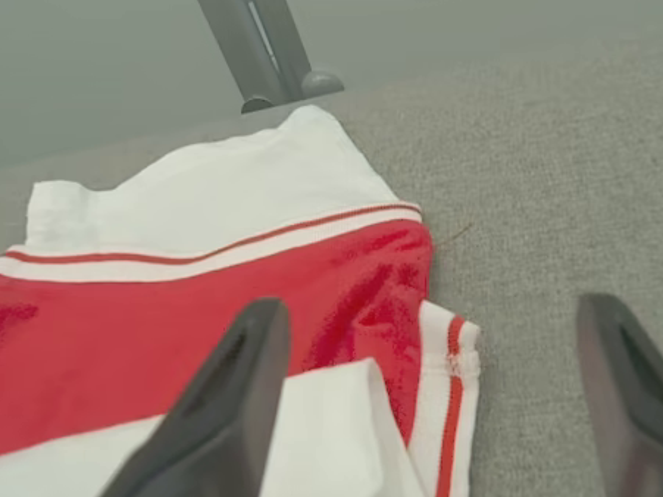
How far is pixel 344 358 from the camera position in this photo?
19.0 cm

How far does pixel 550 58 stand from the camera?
11.80 inches

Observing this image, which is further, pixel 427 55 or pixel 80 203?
pixel 427 55

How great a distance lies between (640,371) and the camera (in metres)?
0.086

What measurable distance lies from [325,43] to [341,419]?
48.6 cm

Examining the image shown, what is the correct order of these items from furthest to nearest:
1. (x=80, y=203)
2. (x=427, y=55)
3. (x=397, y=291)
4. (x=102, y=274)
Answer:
(x=427, y=55)
(x=80, y=203)
(x=102, y=274)
(x=397, y=291)

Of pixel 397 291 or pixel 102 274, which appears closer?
pixel 397 291

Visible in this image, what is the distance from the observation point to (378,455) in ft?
0.508

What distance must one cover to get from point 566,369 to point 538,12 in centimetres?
44.7

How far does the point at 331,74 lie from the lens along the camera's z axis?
2.047 feet

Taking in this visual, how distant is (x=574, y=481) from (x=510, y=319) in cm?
5.0

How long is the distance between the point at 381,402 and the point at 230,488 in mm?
86

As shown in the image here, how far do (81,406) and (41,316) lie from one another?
0.048 m

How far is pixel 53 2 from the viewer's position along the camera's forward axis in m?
0.600

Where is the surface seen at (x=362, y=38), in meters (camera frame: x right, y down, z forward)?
(0.026, -0.172, 0.595)

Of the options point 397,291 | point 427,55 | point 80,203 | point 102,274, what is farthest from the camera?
point 427,55

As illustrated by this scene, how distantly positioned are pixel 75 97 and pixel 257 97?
0.161 metres

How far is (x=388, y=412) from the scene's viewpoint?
165 millimetres

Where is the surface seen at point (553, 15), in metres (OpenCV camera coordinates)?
(0.174, -0.183, 0.553)

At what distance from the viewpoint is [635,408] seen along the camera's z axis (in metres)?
0.080

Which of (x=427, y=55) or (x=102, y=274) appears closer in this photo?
(x=102, y=274)

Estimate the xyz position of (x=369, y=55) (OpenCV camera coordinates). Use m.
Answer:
(0.033, -0.161, 0.603)

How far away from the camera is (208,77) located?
0.633 meters
